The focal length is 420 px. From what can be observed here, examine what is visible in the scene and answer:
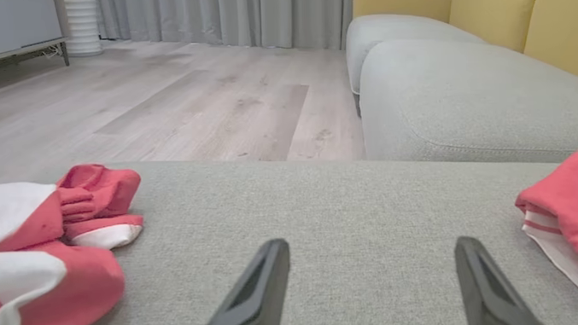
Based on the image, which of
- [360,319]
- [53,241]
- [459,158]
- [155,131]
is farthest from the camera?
[155,131]

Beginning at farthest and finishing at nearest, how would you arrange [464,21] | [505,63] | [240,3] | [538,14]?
[240,3] → [464,21] → [538,14] → [505,63]

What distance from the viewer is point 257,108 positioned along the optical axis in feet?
6.657

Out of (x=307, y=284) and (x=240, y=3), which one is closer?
(x=307, y=284)

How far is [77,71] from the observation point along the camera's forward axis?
2777 mm

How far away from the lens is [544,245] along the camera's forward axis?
25.8cm

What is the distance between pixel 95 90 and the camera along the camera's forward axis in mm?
2322

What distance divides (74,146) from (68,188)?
4.542 ft

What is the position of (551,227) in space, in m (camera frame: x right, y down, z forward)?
(0.184, 0.044, 0.263)

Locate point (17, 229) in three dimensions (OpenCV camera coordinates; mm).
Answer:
(-149, 38, 255)

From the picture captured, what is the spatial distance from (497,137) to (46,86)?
7.831 ft

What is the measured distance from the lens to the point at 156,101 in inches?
84.65

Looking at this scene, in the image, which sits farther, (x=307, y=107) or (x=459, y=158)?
(x=307, y=107)

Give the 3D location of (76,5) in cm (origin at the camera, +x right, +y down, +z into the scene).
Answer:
(-134.0, -99.6, 308.2)

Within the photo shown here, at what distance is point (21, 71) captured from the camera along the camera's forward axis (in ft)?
9.148

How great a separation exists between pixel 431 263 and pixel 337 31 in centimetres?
364.1

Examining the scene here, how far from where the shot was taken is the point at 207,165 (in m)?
0.438

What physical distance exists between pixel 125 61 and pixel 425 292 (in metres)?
3.138

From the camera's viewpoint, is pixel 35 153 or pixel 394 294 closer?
pixel 394 294

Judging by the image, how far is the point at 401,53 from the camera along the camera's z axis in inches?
48.35

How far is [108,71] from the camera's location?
9.026 ft

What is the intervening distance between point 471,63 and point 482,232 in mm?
843

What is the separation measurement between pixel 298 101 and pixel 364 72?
65.6 cm
